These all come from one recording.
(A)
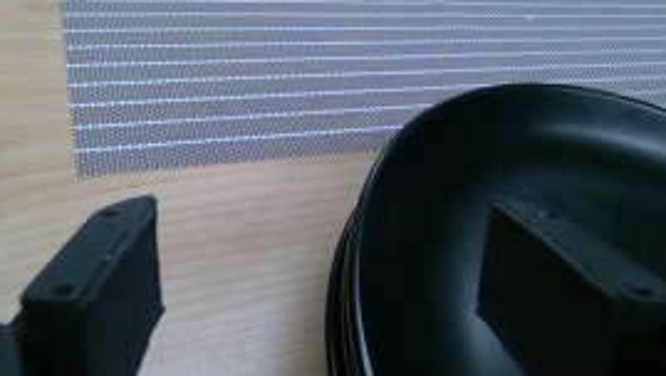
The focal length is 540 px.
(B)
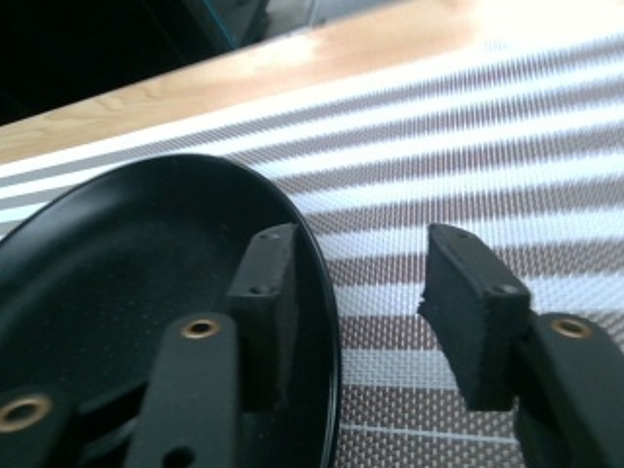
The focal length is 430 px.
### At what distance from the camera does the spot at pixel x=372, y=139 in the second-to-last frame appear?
about 9.6 inches

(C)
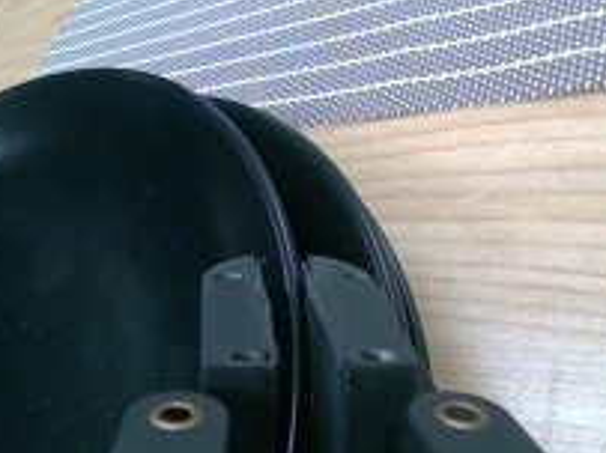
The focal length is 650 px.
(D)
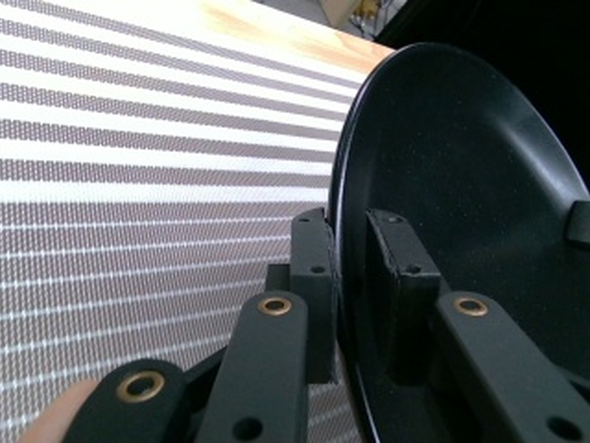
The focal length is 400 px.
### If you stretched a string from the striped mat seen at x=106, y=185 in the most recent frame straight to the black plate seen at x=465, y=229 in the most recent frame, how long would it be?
about 6.9 inches

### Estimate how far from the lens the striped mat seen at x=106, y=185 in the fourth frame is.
about 8.0 inches

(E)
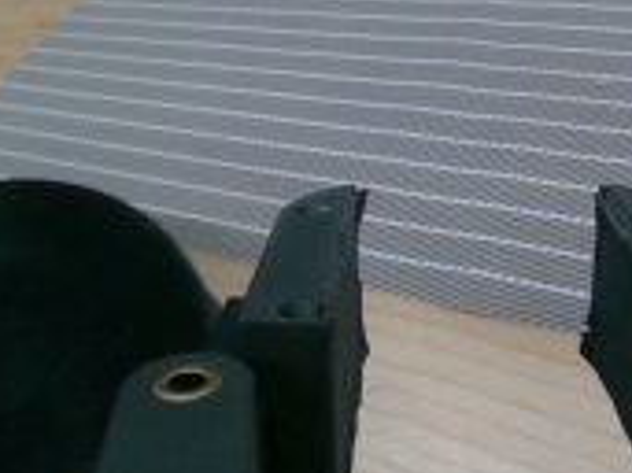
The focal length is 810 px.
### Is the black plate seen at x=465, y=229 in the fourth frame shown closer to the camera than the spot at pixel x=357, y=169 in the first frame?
yes

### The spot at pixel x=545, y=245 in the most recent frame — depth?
about 9.0 inches

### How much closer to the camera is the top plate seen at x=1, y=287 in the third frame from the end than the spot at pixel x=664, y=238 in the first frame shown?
1.2 inches

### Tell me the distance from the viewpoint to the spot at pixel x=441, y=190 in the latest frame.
about 10.1 inches

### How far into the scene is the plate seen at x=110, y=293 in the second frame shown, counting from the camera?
about 7.5 inches

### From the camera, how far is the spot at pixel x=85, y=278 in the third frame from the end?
about 7.0 inches

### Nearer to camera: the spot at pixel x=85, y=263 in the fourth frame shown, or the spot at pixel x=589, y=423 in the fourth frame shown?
the spot at pixel x=589, y=423 in the fourth frame shown

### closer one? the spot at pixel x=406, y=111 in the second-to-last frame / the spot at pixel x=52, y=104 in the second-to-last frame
the spot at pixel x=406, y=111 in the second-to-last frame

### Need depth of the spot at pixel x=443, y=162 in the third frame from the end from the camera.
about 6.7 inches

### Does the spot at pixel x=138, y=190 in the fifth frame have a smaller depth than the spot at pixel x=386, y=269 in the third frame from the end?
no

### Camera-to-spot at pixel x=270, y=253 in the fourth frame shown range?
about 9.3 inches

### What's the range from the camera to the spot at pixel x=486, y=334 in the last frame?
about 8.5 inches

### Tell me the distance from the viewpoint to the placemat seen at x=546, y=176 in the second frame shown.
about 5.6 inches

